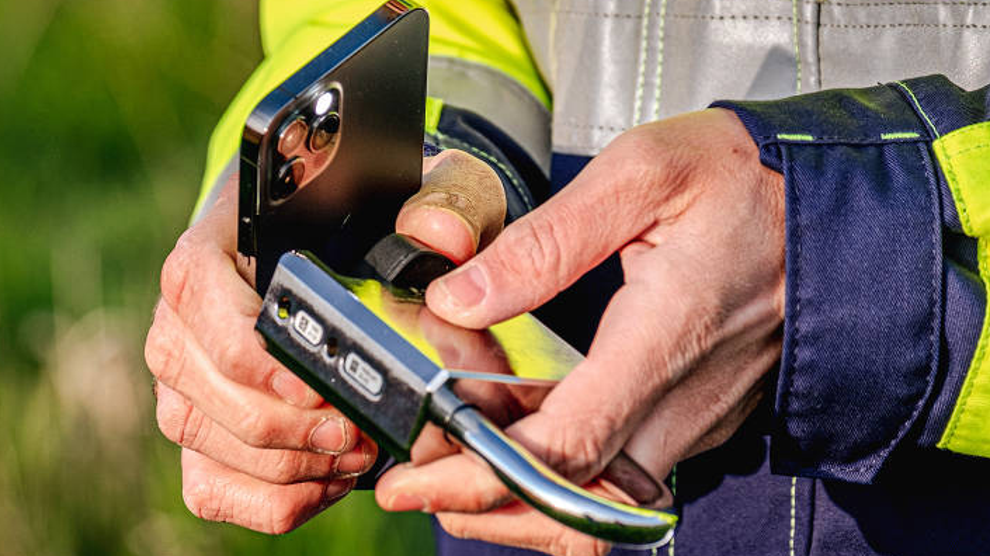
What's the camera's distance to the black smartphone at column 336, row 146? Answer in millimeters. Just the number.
703
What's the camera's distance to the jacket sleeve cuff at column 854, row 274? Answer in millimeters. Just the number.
667
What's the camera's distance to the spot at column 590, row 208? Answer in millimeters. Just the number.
667
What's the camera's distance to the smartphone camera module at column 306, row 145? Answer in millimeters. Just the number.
688
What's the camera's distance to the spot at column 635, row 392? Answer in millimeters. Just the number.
655
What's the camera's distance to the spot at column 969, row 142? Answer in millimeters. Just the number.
679
